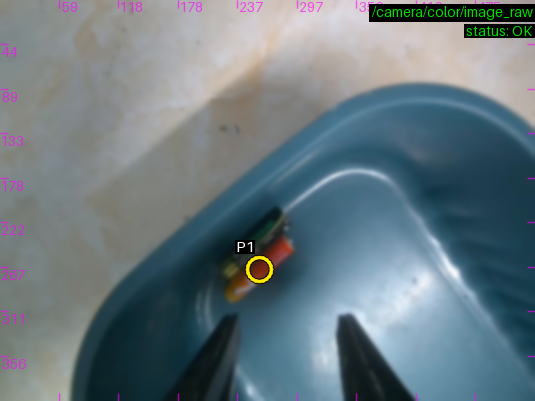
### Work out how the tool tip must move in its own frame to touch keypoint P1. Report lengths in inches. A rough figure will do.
1 to the left; 0 up; 1 forward

